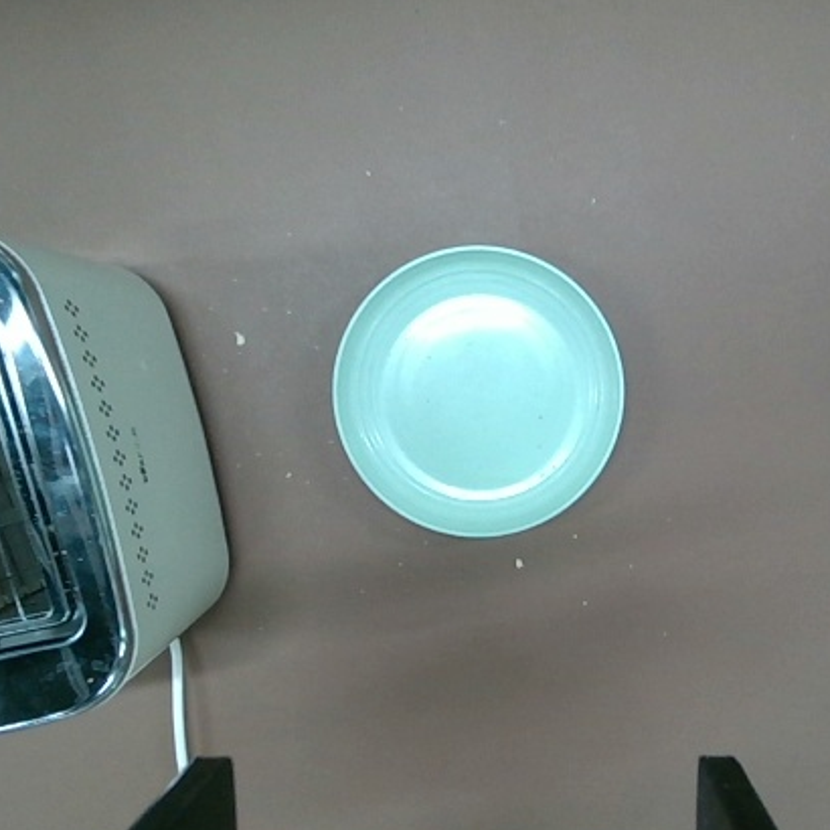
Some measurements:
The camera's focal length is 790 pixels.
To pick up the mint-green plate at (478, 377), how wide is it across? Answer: About 19.9 cm.
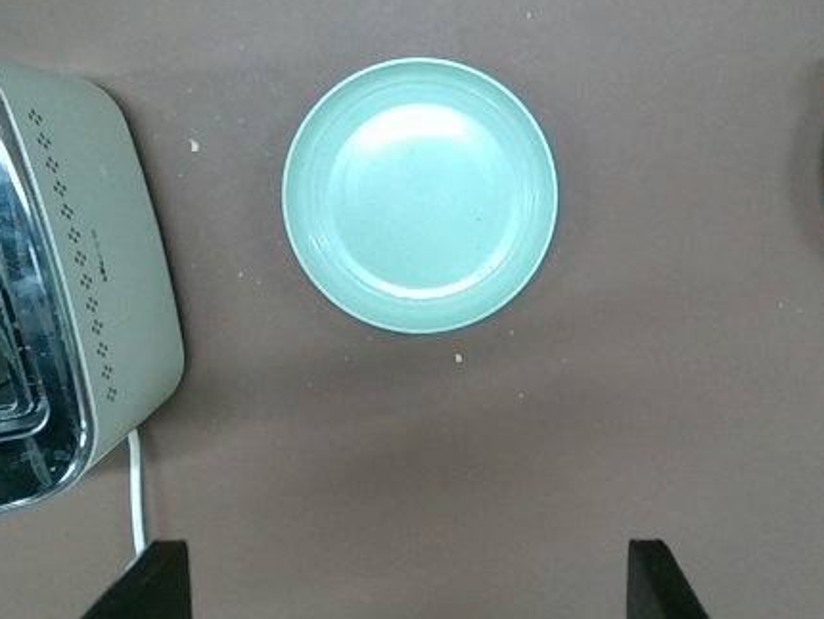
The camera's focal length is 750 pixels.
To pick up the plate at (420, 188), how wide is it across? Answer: About 19.9 cm.
